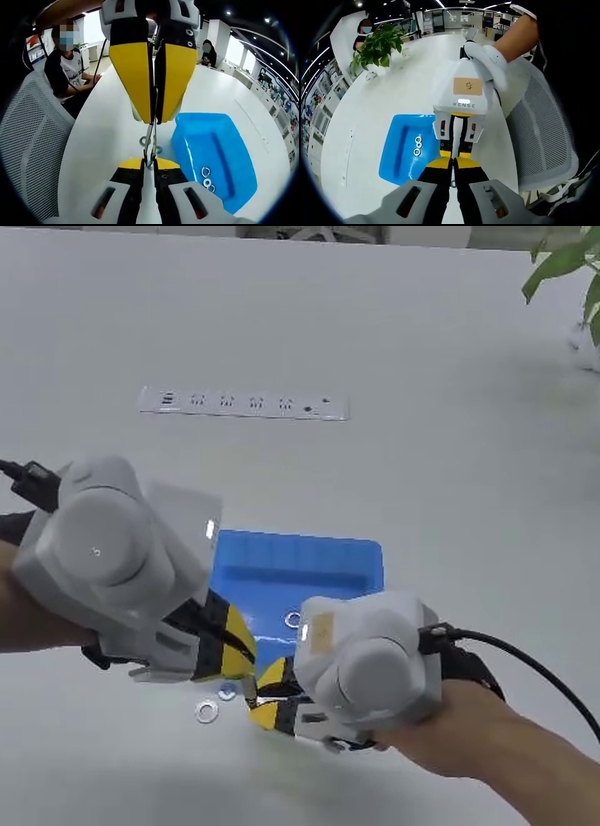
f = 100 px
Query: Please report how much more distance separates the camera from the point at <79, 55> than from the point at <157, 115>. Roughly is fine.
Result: Approx. 46 centimetres
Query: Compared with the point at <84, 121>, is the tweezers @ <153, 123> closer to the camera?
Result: Yes
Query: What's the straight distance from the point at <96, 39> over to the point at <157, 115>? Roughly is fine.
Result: Approx. 492 centimetres
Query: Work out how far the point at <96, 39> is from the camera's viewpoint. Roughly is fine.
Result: Approx. 290 centimetres
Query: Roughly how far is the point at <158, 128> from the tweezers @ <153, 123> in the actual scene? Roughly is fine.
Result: Approx. 13 centimetres
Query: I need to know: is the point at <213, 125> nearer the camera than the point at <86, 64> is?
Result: Yes
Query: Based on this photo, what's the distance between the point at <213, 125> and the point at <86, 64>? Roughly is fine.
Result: Approx. 368 centimetres
